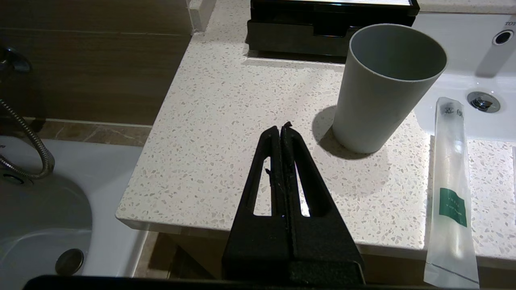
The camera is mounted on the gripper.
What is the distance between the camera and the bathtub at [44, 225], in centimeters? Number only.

57.0

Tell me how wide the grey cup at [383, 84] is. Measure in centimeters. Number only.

7.5

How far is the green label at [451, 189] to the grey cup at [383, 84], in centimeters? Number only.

12.3

